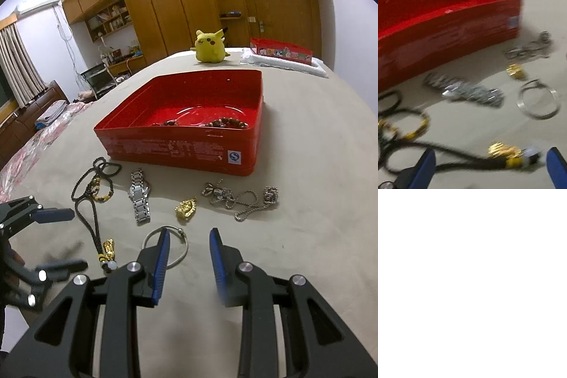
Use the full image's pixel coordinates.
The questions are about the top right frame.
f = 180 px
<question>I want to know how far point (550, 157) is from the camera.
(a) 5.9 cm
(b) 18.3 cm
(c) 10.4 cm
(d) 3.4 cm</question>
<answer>c</answer>
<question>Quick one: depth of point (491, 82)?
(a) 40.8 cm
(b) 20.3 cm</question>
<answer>b</answer>
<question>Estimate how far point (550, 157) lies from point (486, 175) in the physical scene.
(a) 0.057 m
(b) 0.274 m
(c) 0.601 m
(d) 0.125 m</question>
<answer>a</answer>
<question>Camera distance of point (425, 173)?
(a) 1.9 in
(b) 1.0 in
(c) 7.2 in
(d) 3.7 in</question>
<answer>d</answer>
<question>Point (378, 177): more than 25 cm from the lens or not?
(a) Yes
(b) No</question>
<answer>b</answer>
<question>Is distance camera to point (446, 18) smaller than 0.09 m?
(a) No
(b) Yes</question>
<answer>a</answer>
